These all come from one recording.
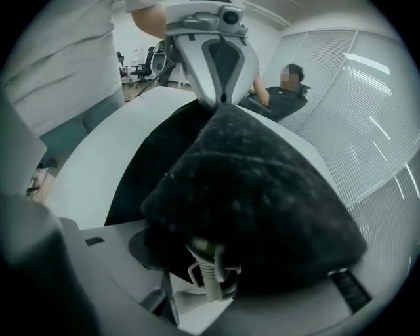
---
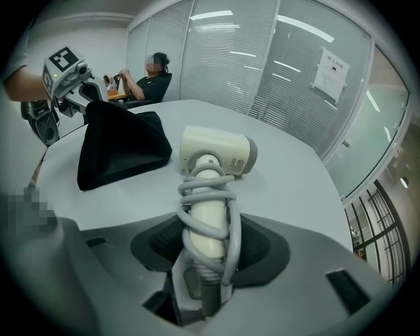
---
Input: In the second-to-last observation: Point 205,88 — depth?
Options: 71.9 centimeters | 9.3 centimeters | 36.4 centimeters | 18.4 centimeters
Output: 9.3 centimeters
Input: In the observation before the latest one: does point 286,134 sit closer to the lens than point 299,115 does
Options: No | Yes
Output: Yes
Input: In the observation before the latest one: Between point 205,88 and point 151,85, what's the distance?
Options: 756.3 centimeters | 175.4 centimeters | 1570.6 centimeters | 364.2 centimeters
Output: 364.2 centimeters
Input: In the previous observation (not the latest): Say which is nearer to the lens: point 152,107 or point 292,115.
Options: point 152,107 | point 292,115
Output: point 152,107
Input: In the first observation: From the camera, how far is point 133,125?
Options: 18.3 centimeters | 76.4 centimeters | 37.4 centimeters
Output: 18.3 centimeters
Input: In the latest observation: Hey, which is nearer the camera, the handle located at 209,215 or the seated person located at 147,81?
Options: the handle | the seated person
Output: the handle
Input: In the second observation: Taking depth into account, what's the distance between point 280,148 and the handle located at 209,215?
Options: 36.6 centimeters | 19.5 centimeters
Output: 36.6 centimeters
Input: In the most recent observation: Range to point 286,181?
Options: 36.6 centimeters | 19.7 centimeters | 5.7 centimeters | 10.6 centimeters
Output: 19.7 centimeters
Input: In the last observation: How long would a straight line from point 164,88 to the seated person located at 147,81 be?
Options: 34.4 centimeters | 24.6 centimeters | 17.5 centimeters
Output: 17.5 centimeters
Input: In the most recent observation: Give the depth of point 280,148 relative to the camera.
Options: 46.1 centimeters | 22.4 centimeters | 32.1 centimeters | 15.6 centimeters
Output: 32.1 centimeters
